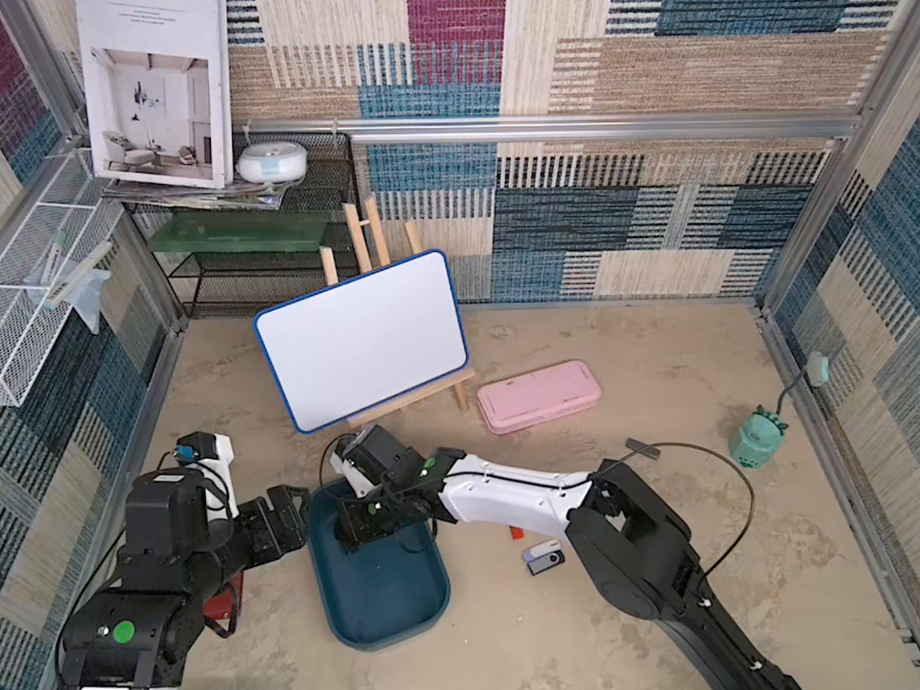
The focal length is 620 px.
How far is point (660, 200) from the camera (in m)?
1.102
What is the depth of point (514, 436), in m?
1.043
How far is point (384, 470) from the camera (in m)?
0.760
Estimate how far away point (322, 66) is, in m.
0.895
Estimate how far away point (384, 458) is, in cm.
75.9
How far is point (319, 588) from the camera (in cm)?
82.5
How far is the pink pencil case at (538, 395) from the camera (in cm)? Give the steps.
True span ≈ 21.4 cm
Edges: (481, 412), (596, 378)
Apparent span = √((596 − 481)² + (412 − 378)²) = 120 px
Depth = focal length × true span ÷ apparent span = 620 × 21.4 ÷ 120 = 110.6 cm
